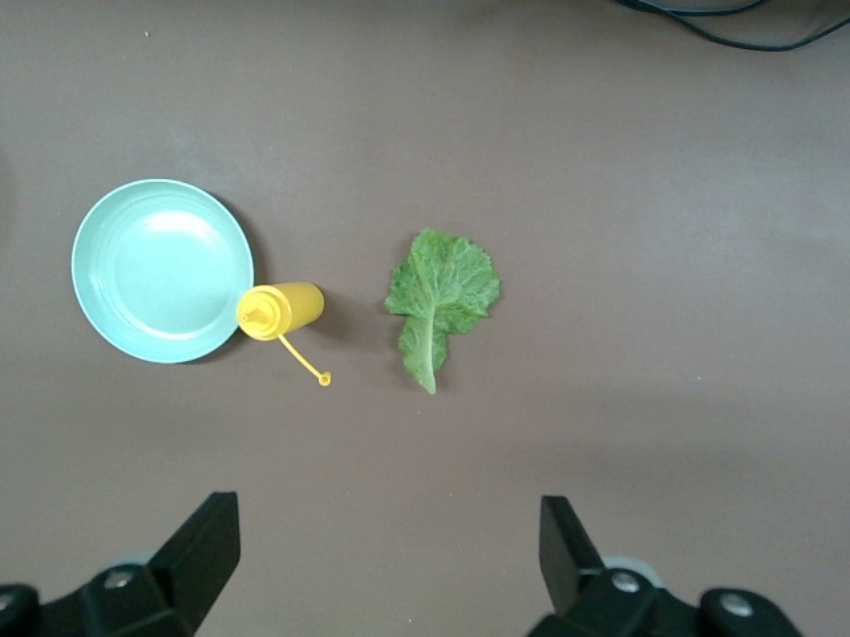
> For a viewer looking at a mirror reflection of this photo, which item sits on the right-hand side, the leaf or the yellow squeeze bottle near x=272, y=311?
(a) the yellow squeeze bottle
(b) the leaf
(a) the yellow squeeze bottle
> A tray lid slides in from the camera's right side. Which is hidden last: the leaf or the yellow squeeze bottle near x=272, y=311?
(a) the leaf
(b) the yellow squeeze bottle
(b) the yellow squeeze bottle
